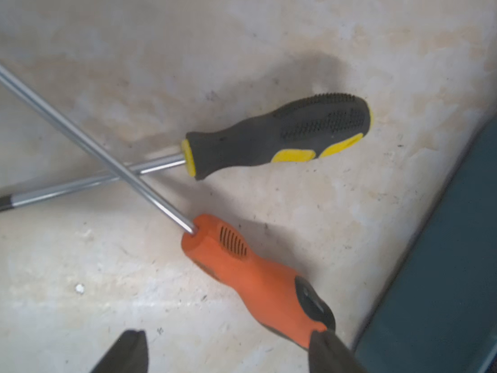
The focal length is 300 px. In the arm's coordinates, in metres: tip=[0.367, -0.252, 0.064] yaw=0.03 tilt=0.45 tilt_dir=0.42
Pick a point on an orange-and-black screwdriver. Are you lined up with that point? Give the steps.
Orange-and-black screwdriver: pixel (282, 300)
Going straight down, the gripper lands at: (173, 252)
Error right in the picture ≈ 0.042 m
Error up in the picture ≈ -0.017 m
Picture right, in the arm's axes = (cos(yaw), sin(yaw)) = (cos(0.03), sin(0.03)) = (1.000, 0.030)
Picture up, in the arm's axes = (-sin(yaw), cos(yaw)) = (-0.030, 1.000)
Move = error right × picture right + error up × picture up = 0.042 × (1.000, 0.030) + (-0.017) × (-0.030, 1.000) = (0.043, -0.016) m
Goal = tip + move = (0.367, -0.252) + (0.043, -0.016) = (0.410, -0.268) m
Distance to move = √(0.043² + (-0.016)²) = 0.046 m
Lined up (within 0.02 m)? 0.046 ≥ 0.02, so no
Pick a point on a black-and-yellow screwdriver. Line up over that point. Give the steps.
Black-and-yellow screwdriver: pixel (324, 122)
Going straight down, the gripper lands at: (173, 252)
Error right in the picture ≈ 0.057 m
Error up in the picture ≈ 0.056 m
Picture right, in the arm's axes = (cos(yaw), sin(yaw)) = (cos(0.03), sin(0.03)) = (1.000, 0.030)
Picture up, in the arm's axes = (-sin(yaw), cos(yaw)) = (-0.030, 1.000)
Move = error right × picture right + error up × picture up = 0.057 × (1.000, 0.030) + 0.056 × (-0.030, 1.000) = (0.055, 0.058) m
Goal = tip + move = (0.367, -0.252) + (0.055, 0.058) = (0.422, -0.194) m
Distance to move = √(0.055² + 0.058²) = 0.080 m
Lined up to begin with (within 0.02 m)? 0.080 ≥ 0.02, so no
